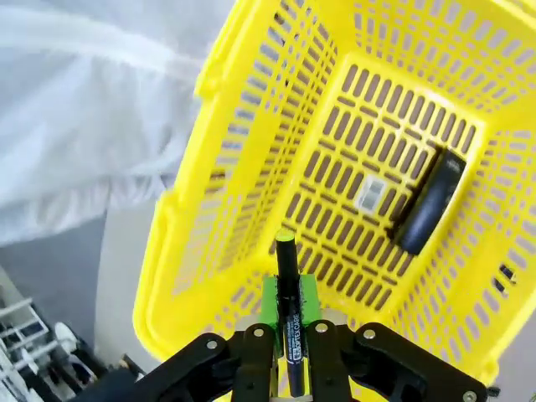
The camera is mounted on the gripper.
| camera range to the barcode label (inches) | 12.9 |
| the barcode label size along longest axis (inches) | 1.6 |
